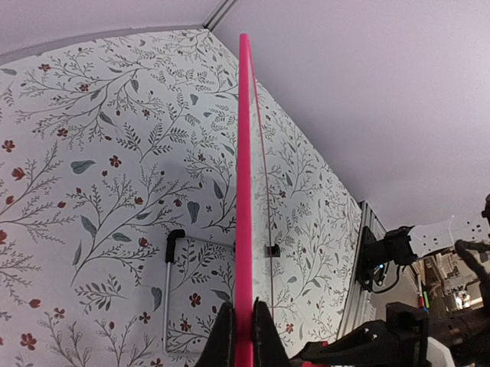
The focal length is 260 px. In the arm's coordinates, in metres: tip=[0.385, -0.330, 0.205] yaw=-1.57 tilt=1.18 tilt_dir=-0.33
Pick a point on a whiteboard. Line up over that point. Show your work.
Whiteboard: at (243, 153)
Going straight down, the gripper lands at: (122, 320)
Gap right in the picture ~ -0.009 m, ignoring height (the point only appears right of the landing spot because of the viewpoint)
Gap up in the picture ~ 0.068 m
Picture right, in the arm's axes = (cos(yaw), sin(yaw)) = (cos(-1.57), sin(-1.57)) = (0.001, -1.000)
Picture up, in the arm's axes = (-sin(yaw), cos(yaw)) = (1.000, 0.001)
Move = gap right * picture right + gap up * picture up = -0.009 * (0.001, -1.000) + 0.068 * (1.000, 0.001) = (0.068, 0.009) m
Goal = tip + move = (0.385, -0.330) + (0.068, 0.009) = (0.453, -0.321) m
Distance to move = sqrt(0.068**2 + 0.009**2) = 0.069 m
Already lined up (within 0.02 m)? 0.069 >= 0.02, so no
